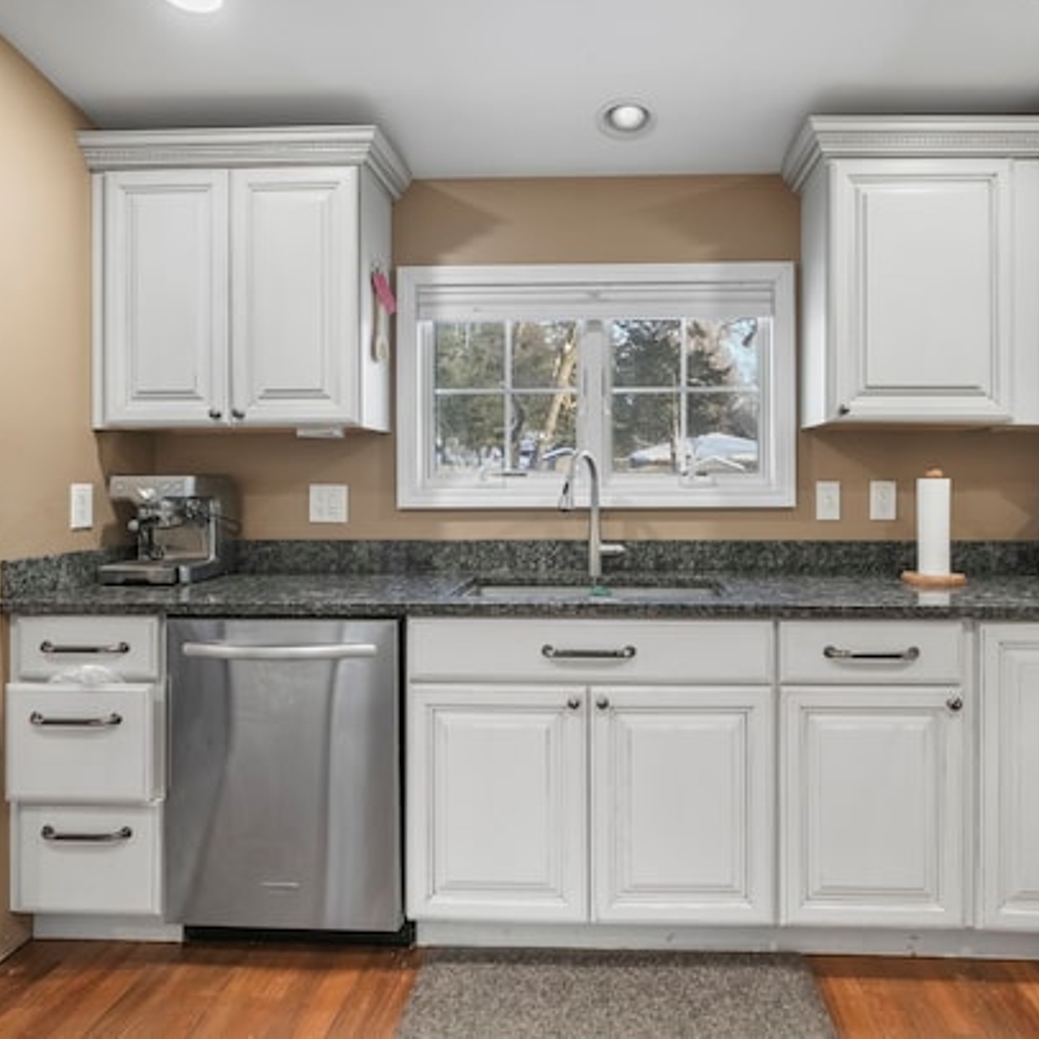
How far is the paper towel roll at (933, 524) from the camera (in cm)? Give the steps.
Edges: (933, 472), (933, 577)
Real size ~ 30.1 cm
Size in pixels = 577 - 472 = 105 px
Focal length ~ 770 px
Depth = focal length * real size / size in pixels = 770 * 30.1 / 105 = 220.7 cm
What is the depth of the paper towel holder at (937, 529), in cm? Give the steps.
Edges: (927, 471), (944, 589)
Real size ~ 34.0 cm
Size in pixels = sqrt((944 - 927)**2 + (589 - 471)**2) = 119 px
Depth = focal length * real size / size in pixels = 770 * 34.0 / 119 = 220.0 cm
